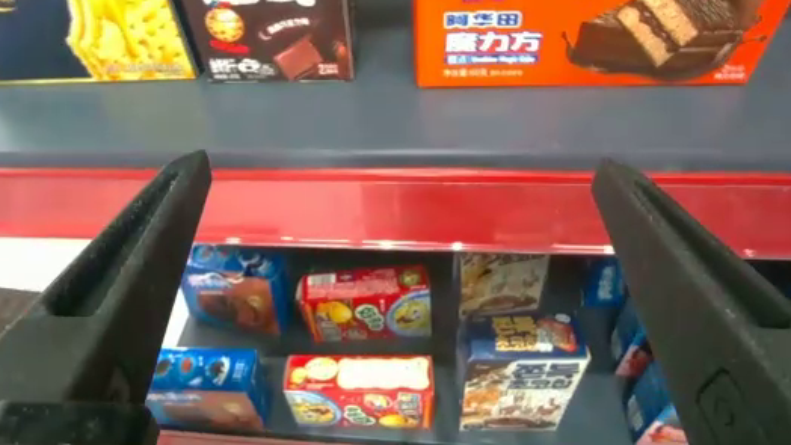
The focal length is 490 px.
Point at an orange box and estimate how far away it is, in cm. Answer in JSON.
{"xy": [625, 3], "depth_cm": 21.7}
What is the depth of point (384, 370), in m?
0.488
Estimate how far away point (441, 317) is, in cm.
58.3
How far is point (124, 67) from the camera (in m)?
0.298
